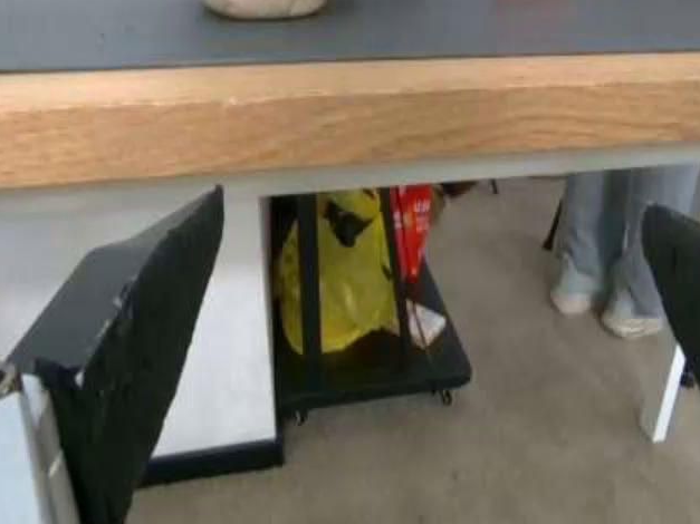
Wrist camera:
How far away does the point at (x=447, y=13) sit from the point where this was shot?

12.2 in

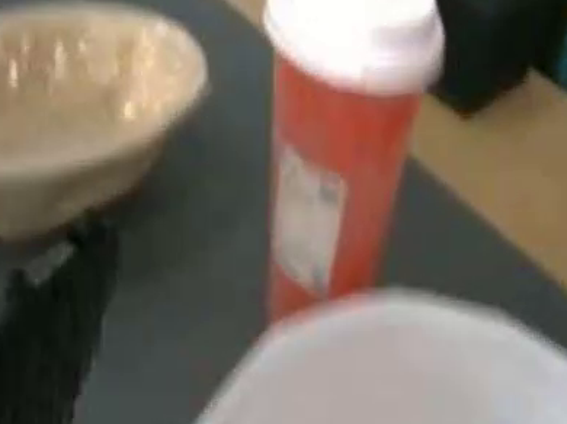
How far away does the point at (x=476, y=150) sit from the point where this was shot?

24.4 in

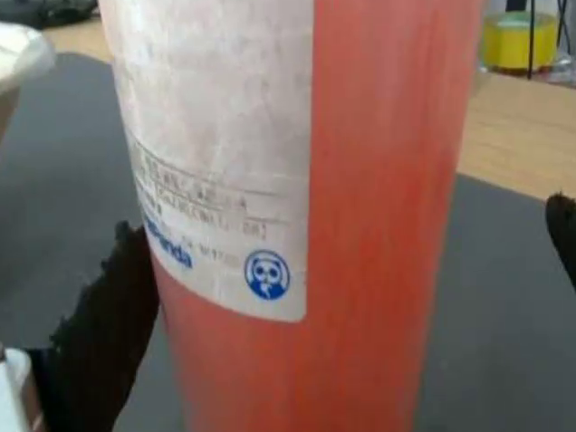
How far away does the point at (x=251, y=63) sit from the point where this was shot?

2.5 in

